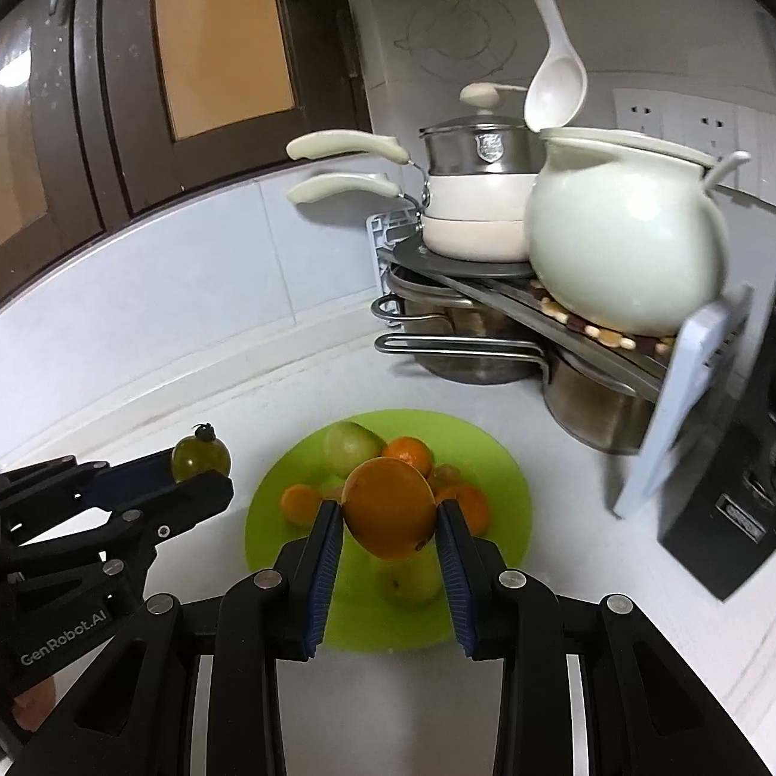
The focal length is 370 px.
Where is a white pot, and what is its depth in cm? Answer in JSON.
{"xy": [623, 222], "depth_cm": 15.1}
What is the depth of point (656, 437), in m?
0.174
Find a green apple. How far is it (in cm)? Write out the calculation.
Pixel: (348, 443)
Edges: (326, 460), (369, 431)
Apparent span = √((369 − 326)² + (460 − 431)²) = 52 px
True span ≈ 4.3 cm
Distance = focal length × true span / apparent span = 370 × 4.3 / 52 = 30.6 cm
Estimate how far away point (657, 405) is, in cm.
16.6
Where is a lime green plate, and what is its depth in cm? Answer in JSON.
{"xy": [361, 623], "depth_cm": 20.6}
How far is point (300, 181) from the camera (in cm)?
38.0
